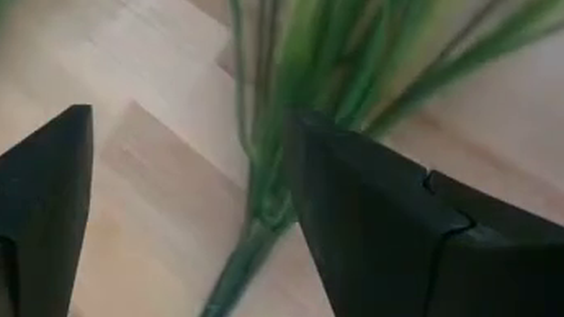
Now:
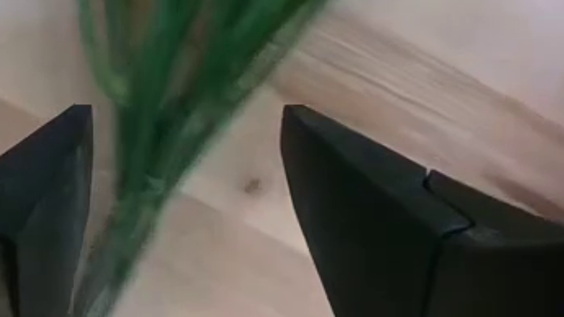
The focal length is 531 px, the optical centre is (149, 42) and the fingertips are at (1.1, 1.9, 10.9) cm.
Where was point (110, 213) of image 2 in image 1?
[237, 245]
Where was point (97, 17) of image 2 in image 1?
[248, 99]
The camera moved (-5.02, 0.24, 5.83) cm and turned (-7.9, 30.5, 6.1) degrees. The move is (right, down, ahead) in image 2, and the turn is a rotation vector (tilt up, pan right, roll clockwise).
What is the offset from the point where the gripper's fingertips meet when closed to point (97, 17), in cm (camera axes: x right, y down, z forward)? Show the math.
Match in image 1: (248, 99)
Lens distortion: small
Without the rotation = (248, 99) rotated by (7.9, -30.5, -6.1) degrees = (-42, 29)
Disparity in x = -42 − 97 = -139 px
Pixels from centre = -42 − 149 = -191 px
Depth = (focal length × move right − pixels from centre × move ahead) ÷ disparity = (531 × (-5.02) − (-191) × 5.83) ÷ (-139) = (-2665.62 − (-1113.53)) ÷ (-139) = -1552.09 ÷ (-139) = 11.2 cm
Right of the camera = (x − centre x) × depth ÷ focal length = (97 − 149) × 11.2 ÷ 531 = -1.1 cm
Down from the camera = (y − centre y) × depth ÷ focal length = (17 − 42) × 11.2 ÷ 531 = -0.5 cm
Offset = (right, down, depth) − fingertips = (-1.1, -0.5, 11.2) − (1.1, 1.9, 10.9) = (-2.2, -2.4, 0.3) cm
Between the fingers? no
